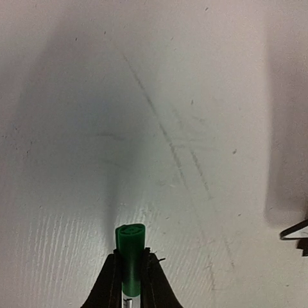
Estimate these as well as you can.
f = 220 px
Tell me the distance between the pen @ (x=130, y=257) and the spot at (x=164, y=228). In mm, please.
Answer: 105 millimeters
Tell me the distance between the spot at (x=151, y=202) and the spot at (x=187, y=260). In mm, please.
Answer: 72 millimeters
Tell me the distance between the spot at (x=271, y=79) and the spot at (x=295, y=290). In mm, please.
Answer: 303 millimeters
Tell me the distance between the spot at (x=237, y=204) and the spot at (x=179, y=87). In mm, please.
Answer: 127 millimeters
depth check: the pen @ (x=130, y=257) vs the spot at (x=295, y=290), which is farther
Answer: the spot at (x=295, y=290)
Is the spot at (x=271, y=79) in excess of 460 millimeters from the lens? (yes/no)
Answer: no
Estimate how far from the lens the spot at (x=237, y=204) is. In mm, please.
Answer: 207 millimeters
